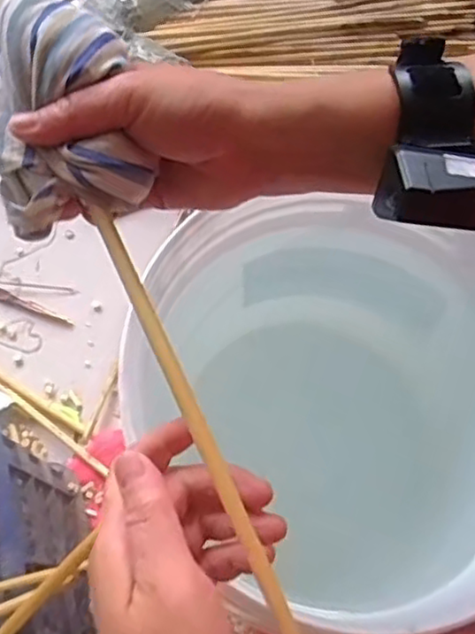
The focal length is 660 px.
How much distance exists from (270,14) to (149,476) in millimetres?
813

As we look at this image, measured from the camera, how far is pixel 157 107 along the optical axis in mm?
282

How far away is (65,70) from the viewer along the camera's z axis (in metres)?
0.283

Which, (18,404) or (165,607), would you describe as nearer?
(165,607)

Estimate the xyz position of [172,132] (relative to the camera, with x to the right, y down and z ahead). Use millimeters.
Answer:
(-29, -85, 289)

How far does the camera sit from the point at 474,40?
95.8cm

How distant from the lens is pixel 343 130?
29.2 cm

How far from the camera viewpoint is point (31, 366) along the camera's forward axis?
82.0 cm

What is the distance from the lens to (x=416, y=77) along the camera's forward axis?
289 millimetres

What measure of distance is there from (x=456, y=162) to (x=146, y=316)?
0.153 m

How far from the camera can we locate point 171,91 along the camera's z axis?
282mm

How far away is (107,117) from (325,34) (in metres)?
0.724

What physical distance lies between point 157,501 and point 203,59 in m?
0.756

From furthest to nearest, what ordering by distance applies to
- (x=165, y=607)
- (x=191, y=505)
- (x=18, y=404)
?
1. (x=18, y=404)
2. (x=191, y=505)
3. (x=165, y=607)

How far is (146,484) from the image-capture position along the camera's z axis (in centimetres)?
28.1

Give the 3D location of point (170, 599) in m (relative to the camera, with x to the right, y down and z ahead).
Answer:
(-0.024, 0.097, 0.257)

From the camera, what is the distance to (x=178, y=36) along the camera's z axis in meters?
0.884

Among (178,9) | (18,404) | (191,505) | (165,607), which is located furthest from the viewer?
(178,9)

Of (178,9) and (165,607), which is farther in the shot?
(178,9)

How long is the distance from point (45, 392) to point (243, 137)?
0.590 m

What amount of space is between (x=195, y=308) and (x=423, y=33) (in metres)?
0.605

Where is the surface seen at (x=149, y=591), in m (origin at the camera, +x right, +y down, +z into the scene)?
(-0.032, 0.095, 0.258)
